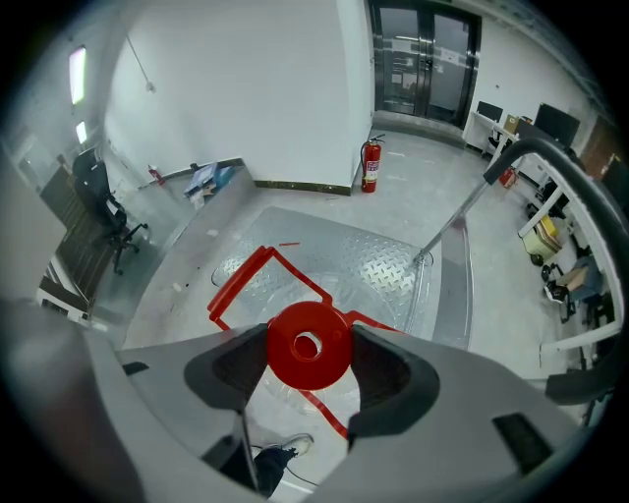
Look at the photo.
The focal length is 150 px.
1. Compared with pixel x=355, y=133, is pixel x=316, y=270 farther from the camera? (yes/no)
No
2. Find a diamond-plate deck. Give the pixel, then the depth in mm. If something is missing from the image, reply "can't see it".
x=384, y=265, 654mm
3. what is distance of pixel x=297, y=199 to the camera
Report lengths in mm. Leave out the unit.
1275
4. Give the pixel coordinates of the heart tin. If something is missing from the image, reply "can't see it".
can't see it
